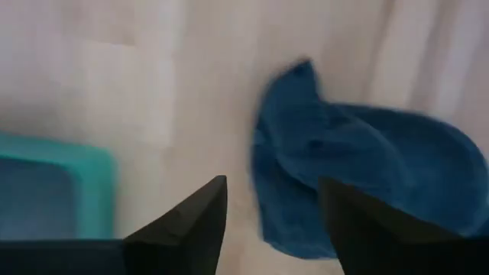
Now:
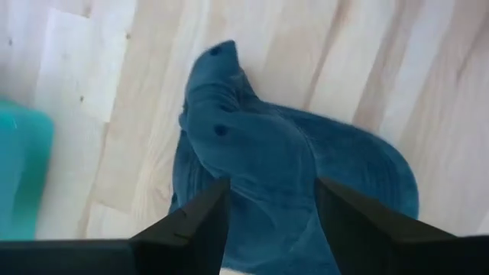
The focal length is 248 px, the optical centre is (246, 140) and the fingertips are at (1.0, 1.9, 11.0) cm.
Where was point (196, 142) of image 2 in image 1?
[289, 158]
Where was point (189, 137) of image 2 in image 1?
[279, 154]
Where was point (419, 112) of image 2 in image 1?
[467, 89]
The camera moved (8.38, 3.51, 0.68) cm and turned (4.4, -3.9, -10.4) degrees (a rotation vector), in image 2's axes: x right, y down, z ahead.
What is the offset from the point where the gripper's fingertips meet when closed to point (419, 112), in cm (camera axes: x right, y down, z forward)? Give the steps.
Same point in image 1: (467, 89)
Lens distortion: small
Corrected for the turn = (467, 89) rotated by (-4.4, 3.9, 10.4) degrees = (502, 150)
Disparity in x = 502 - 419 = 83 px
Pixels from centre = 502 - 246 = 256 px
Depth = (focal length × move right - pixels from centre × move ahead) / disparity = (248 × 8.38 - 256 × 0.68) / 83 = (2078.24 - 174.08) / 83 = 1904.16 / 83 = 22.9 cm
Right of the camera ≈ 16.1 cm
Down from the camera ≈ -2.6 cm
From the fingertips = (right, down, depth) - fingertips = (16.1, -2.6, 22.9) - (1.0, 1.9, 11.0) = (15.1, -4.5, 11.9) cm
Would the fingertips close on that exact spot? no
